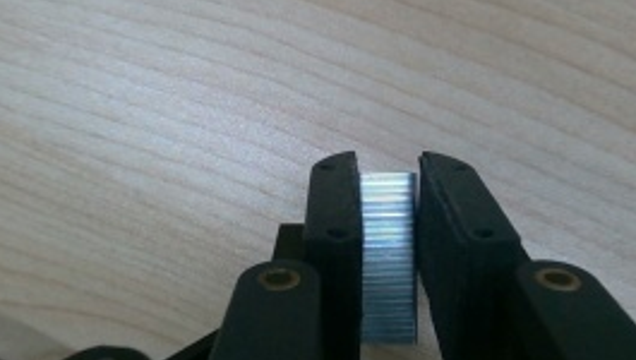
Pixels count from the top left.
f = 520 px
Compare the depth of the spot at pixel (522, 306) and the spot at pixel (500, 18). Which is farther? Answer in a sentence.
Of the two, the spot at pixel (522, 306) and the spot at pixel (500, 18), the farther is the spot at pixel (500, 18).
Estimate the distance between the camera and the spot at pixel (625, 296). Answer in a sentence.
The distance from the camera to the spot at pixel (625, 296) comes out to 117 mm.
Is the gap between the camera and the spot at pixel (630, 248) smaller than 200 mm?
Yes.
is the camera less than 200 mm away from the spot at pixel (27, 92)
Yes.
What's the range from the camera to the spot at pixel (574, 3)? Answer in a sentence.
The z-distance from the camera to the spot at pixel (574, 3) is 131 mm.
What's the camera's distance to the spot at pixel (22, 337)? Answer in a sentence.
Looking through the camera, the spot at pixel (22, 337) is about 124 mm away.
